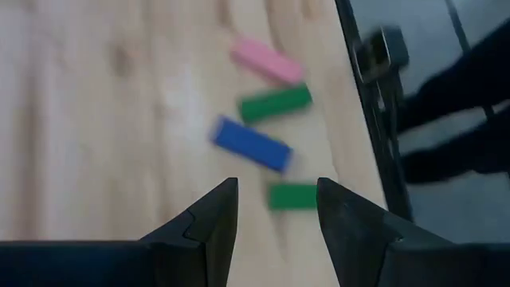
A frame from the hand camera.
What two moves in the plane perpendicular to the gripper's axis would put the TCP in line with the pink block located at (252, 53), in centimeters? left by 1.5 centimeters, up by 5.4 centimeters
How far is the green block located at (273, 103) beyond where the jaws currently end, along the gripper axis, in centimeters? 16.2 centimeters
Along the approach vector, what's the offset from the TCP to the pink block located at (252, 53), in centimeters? 18.7 centimeters
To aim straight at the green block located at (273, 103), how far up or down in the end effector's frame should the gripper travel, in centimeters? up by 0.7 centimeters
